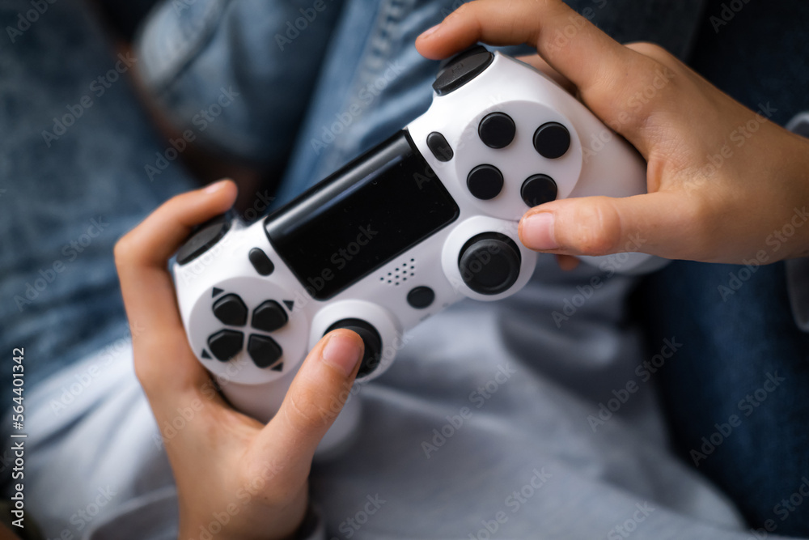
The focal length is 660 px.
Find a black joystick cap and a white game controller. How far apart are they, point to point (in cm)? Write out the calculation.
Black joystick cap: pixel (489, 263), depth ≈ 21.9 cm
White game controller: pixel (397, 231), depth ≈ 22.7 cm
Difference in the image plane ≈ 3.3 cm
Depth difference = 22.7 − 21.9 = 0.8 cm
Straight-line distance = √(difference in the image plane² + depth difference²) = √(3.3² + 0.8²) = 3.4 cm
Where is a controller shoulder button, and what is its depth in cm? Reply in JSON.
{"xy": [462, 70], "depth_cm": 21.8}
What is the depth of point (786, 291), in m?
0.27
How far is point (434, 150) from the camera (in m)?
0.22
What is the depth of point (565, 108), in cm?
21.5
